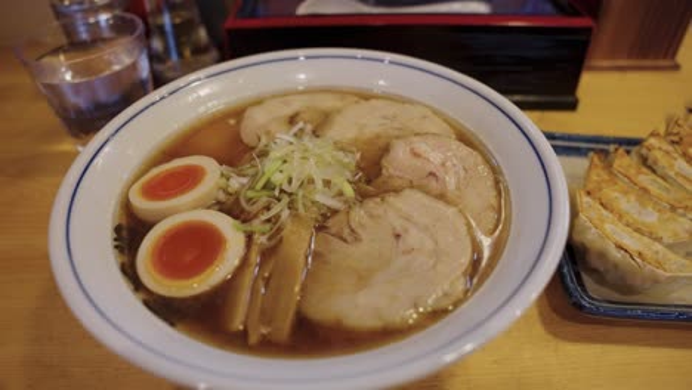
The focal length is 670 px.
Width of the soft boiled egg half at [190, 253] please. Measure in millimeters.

Roughly 48 millimeters

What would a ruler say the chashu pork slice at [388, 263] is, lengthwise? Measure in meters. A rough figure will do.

Roughly 0.08 meters

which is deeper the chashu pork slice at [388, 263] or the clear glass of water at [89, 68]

The clear glass of water

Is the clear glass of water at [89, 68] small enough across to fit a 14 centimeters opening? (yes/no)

Yes

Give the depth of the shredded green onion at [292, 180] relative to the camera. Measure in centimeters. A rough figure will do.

Roughly 31 centimeters

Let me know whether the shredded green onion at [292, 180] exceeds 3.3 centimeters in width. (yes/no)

Yes

